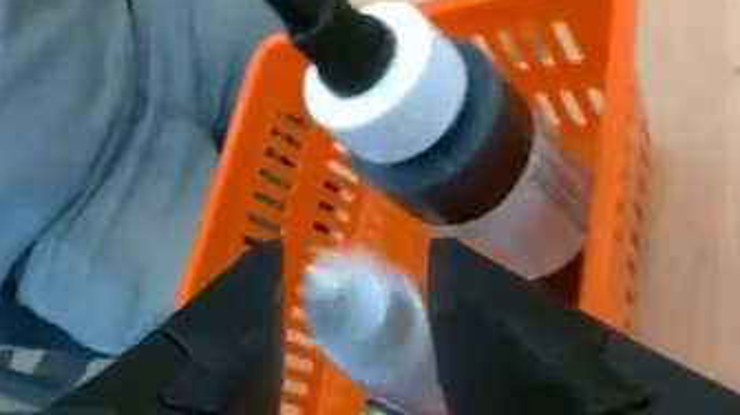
From where the fingers are now, what move reaches the white-capped small bottle at [445, 137]? Give all three directions. No need to be exact. Reply in plain English.
=> Go 2 centimeters right, 1 centimeter up and 3 centimeters forward.
Operator question: is the orange bin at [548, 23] to the gripper's left in this view? (Y/N)
=> N
What's the camera's distance to the orange bin? No need to be exact. Reply in plain English.
=> The camera is 17 centimeters from the orange bin.
